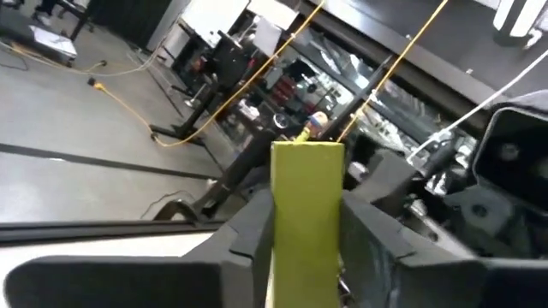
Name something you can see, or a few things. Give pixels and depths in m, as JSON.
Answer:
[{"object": "long yellow-green plastic bar block", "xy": [307, 217], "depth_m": 0.100}]

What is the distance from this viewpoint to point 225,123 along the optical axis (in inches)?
157.82

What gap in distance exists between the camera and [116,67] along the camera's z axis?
3.516 metres

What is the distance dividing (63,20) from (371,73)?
12.402ft

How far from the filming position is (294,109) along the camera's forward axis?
11.942ft

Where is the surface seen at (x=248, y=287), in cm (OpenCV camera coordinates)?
(-0.6, 3.1, 6.5)

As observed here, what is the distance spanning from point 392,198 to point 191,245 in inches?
17.85

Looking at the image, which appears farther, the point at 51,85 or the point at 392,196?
the point at 51,85

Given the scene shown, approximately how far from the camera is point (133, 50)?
441.5 centimetres

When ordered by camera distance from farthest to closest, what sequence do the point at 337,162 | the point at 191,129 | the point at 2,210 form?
1. the point at 191,129
2. the point at 2,210
3. the point at 337,162

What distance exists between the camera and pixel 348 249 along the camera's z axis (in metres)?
0.097

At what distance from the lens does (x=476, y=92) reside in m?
2.552

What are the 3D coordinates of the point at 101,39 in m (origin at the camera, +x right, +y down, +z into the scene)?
(-2.523, -1.691, 3.959)

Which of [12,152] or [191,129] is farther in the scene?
[191,129]

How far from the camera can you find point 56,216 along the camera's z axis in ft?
4.673

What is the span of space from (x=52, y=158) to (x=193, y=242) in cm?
171.2

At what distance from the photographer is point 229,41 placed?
8.491ft

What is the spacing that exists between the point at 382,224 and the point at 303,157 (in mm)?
36
